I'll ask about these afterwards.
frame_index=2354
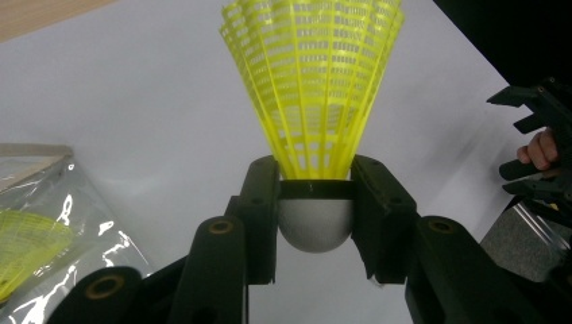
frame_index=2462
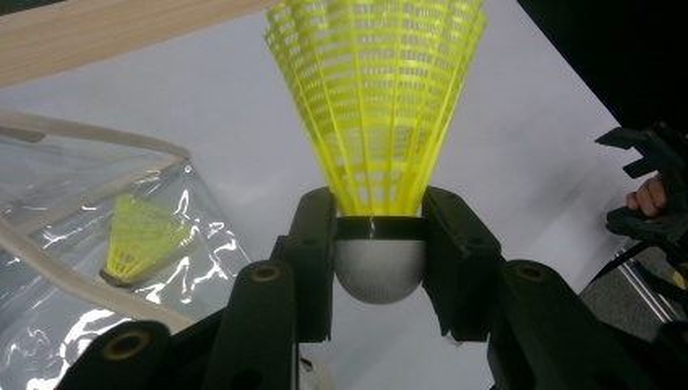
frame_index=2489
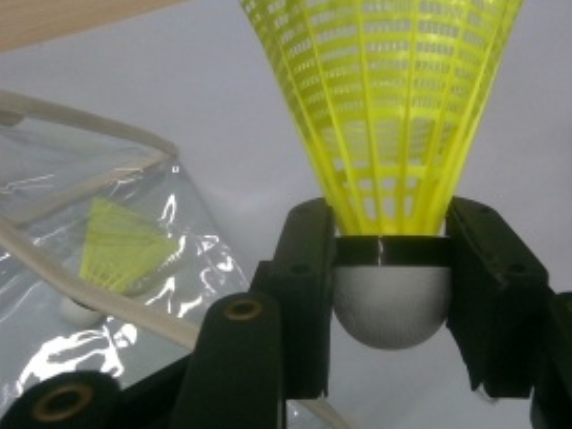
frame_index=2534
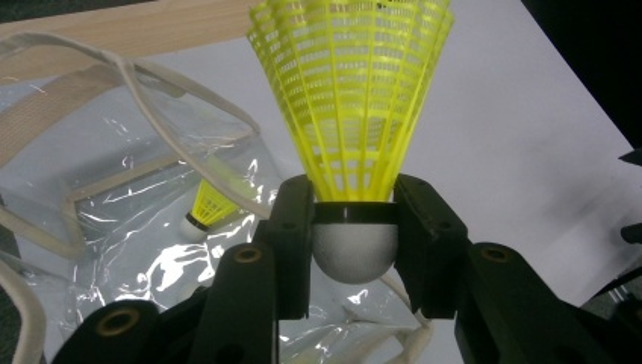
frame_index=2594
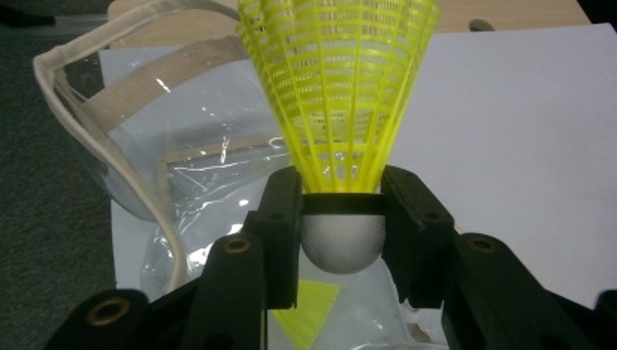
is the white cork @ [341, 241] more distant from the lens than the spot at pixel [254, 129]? No.
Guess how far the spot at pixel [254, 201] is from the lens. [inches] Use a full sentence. The depth of the spot at pixel [254, 201] is 13.0 in.
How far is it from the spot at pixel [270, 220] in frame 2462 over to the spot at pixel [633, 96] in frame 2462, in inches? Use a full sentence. The spot at pixel [270, 220] in frame 2462 and the spot at pixel [633, 96] in frame 2462 are 26.0 in apart.
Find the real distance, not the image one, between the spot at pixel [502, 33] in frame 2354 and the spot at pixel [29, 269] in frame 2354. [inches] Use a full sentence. The straight-line distance between the spot at pixel [502, 33] in frame 2354 and the spot at pixel [29, 269] in frame 2354 is 29.3 in.
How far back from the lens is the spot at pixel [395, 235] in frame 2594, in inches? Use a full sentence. Judging by eye, the spot at pixel [395, 235] in frame 2594 is 3.5 in from the camera.
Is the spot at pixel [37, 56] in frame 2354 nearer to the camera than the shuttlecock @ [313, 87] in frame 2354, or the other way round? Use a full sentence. Between the shuttlecock @ [313, 87] in frame 2354 and the spot at pixel [37, 56] in frame 2354, the one closer to the camera is the shuttlecock @ [313, 87] in frame 2354.
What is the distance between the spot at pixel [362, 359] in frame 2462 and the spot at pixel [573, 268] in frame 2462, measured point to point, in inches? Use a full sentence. In the real scene, the spot at pixel [362, 359] in frame 2462 and the spot at pixel [573, 268] in frame 2462 are separated by 11.5 in, point to point.
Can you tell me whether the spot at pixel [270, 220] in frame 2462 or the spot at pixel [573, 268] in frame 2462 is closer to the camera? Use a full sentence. Looking at the spot at pixel [270, 220] in frame 2462 and the spot at pixel [573, 268] in frame 2462, the camera sits closer to the spot at pixel [270, 220] in frame 2462.
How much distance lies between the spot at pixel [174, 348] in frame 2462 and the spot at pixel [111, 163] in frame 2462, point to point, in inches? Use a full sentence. The 3D distance between the spot at pixel [174, 348] in frame 2462 and the spot at pixel [111, 163] in frame 2462 comes to 12.9 in.
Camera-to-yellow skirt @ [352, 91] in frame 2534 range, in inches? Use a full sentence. From where the picture was taken, the yellow skirt @ [352, 91] in frame 2534 is about 3.6 in away.
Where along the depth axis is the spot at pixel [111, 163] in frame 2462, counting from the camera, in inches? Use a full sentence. From the lens, the spot at pixel [111, 163] in frame 2462 is about 12.8 in away.
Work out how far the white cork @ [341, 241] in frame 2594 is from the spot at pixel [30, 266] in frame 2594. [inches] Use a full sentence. A string stretched from the white cork @ [341, 241] in frame 2594 to the spot at pixel [30, 266] in frame 2594 would measure 44.3 in.
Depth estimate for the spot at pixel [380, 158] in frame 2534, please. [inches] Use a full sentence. The depth of the spot at pixel [380, 158] in frame 2534 is 3.8 in.
